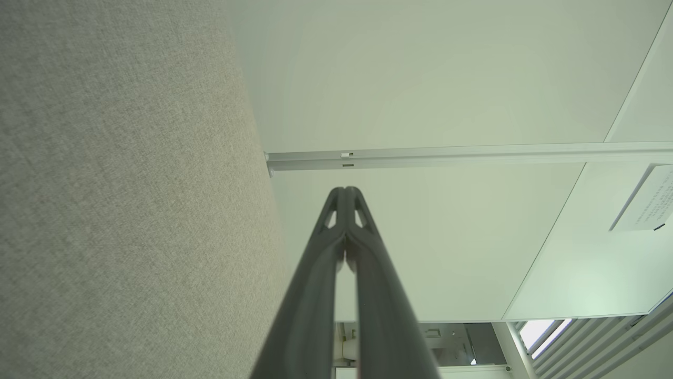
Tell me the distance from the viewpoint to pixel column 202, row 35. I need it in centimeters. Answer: 23.6 centimeters
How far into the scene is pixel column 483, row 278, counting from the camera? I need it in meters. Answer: 0.939 meters
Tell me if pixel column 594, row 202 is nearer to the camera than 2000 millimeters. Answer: yes
